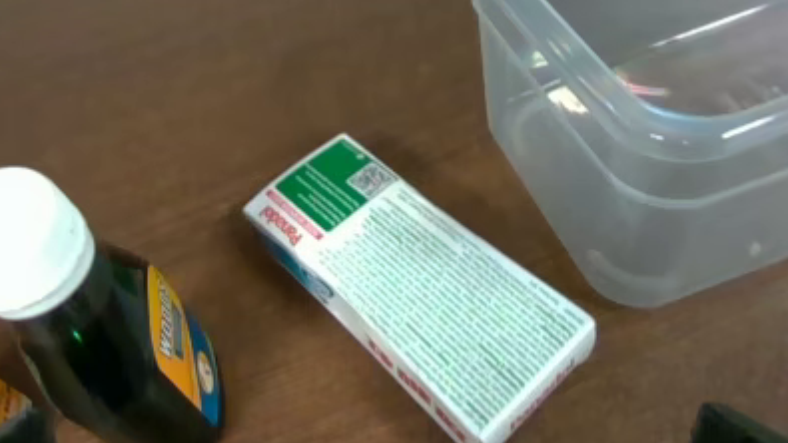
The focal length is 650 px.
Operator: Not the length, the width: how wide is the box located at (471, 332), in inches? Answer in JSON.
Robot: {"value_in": 2.0}
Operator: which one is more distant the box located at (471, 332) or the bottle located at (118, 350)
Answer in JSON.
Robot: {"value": "box"}
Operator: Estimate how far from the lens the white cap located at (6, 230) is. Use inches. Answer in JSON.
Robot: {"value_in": 5.4}
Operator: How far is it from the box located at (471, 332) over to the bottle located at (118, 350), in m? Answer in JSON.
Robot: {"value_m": 0.100}
